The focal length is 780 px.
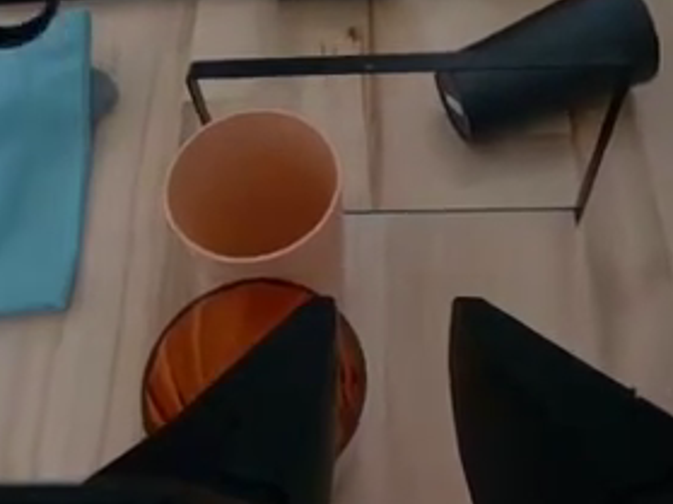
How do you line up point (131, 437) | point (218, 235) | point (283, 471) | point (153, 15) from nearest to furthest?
point (283, 471) → point (218, 235) → point (131, 437) → point (153, 15)

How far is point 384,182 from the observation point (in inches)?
21.03

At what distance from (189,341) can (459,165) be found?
27.2 centimetres

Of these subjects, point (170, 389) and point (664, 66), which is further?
point (664, 66)

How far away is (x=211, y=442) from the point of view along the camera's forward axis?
6.7cm

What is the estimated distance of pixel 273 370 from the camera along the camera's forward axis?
0.269ft

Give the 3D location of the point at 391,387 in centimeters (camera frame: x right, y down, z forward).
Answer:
(3.3, 7.9, 46.7)

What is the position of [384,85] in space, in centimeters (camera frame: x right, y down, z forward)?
(3.6, -12.3, 57.3)

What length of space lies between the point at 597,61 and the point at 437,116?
0.115 metres

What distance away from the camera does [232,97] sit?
581 mm

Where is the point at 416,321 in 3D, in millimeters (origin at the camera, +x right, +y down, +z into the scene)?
(49, 42, 484)

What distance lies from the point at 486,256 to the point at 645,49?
169 millimetres

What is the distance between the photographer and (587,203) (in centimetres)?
51.1

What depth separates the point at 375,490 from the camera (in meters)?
0.439

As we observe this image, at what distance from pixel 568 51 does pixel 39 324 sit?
0.384 m

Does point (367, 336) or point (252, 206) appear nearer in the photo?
point (252, 206)

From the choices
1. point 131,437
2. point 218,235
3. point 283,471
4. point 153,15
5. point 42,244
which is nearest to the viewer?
point 283,471

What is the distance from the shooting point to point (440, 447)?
447mm

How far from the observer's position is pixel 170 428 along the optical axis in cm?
7.0

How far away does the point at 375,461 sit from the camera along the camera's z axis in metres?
0.447

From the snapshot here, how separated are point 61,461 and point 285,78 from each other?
30.7 centimetres

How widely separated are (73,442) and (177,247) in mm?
138

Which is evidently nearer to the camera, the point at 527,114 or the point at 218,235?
the point at 218,235
